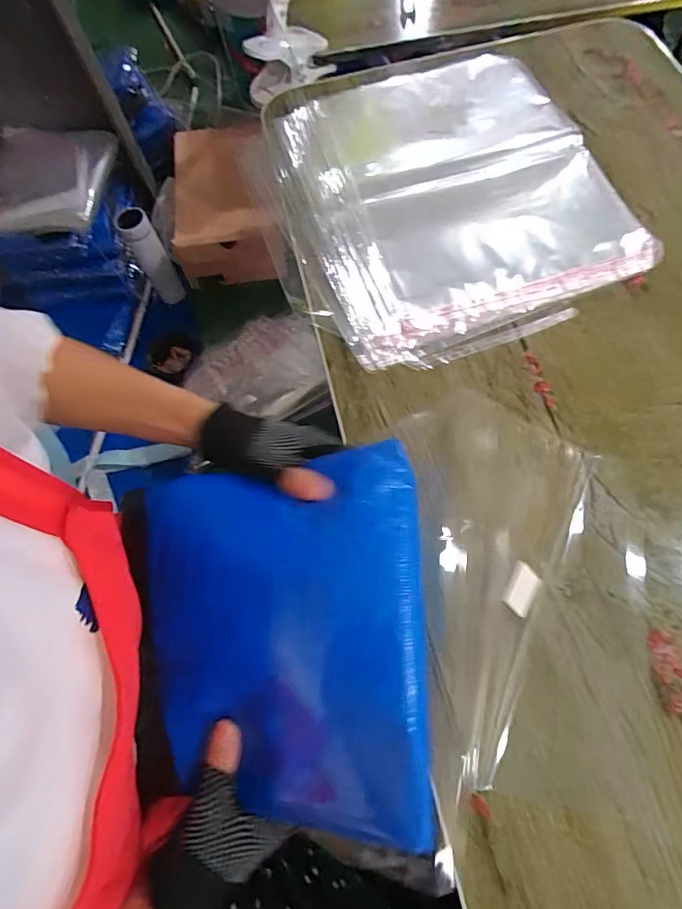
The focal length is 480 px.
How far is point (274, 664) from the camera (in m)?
0.32
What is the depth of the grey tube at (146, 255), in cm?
109.0
